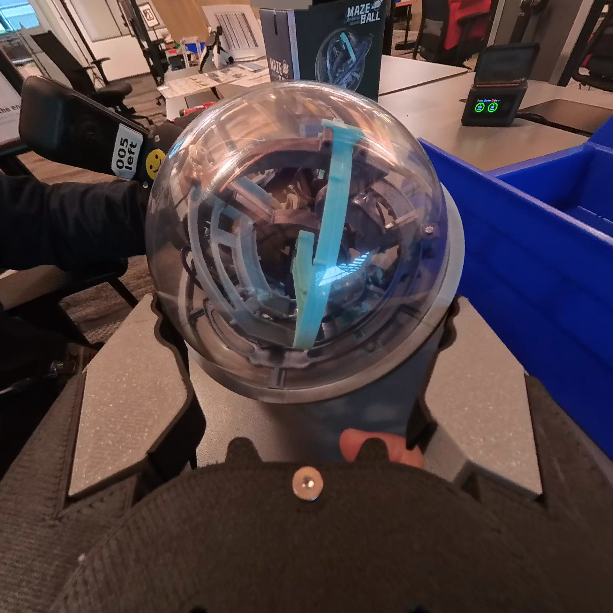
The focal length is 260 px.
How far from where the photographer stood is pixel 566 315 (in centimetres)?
13.1

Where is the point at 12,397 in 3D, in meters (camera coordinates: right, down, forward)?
(-0.259, 0.080, 0.227)

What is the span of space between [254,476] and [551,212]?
0.519ft

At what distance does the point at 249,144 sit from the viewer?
0.335ft

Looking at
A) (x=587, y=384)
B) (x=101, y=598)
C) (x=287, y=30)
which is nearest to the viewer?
(x=101, y=598)

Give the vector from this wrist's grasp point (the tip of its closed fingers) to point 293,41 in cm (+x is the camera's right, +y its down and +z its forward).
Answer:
(-2.1, -40.6, 25.4)

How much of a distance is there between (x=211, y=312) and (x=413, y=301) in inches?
3.24

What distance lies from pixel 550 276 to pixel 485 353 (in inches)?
3.29

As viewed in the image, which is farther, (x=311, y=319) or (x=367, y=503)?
(x=311, y=319)

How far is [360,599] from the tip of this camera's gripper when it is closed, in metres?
0.13

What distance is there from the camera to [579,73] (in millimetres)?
1606

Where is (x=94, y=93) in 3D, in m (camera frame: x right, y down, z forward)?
(-2.534, -2.553, 3.081)

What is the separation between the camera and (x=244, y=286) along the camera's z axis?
0.10 metres

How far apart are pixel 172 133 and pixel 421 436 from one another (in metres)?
0.28

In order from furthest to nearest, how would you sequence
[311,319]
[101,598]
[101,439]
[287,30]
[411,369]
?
[287,30] > [411,369] > [311,319] > [101,439] > [101,598]

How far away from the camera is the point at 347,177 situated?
9.3 centimetres

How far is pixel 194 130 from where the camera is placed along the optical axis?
10.9 cm

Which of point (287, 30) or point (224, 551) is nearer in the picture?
point (224, 551)

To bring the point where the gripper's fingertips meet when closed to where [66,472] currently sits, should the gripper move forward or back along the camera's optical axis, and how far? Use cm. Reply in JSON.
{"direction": "back", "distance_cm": 9.8}

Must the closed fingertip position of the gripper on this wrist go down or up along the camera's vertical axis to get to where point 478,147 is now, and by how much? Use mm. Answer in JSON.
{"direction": "up", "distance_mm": 225}

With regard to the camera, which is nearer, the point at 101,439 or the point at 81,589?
the point at 81,589

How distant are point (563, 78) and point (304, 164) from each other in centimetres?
87.5

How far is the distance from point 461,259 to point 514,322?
3.60 inches

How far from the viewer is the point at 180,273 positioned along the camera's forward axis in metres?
0.11

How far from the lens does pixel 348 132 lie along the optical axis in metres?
0.10

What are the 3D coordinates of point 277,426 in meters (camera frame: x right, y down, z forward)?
(-0.019, 0.079, 0.170)

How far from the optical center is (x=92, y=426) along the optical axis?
0.207 ft
